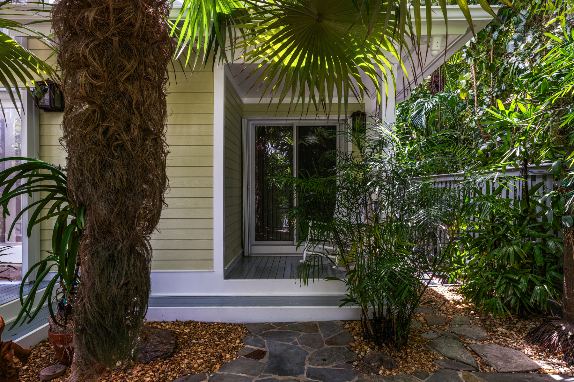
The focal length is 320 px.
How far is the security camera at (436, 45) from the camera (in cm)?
295.0
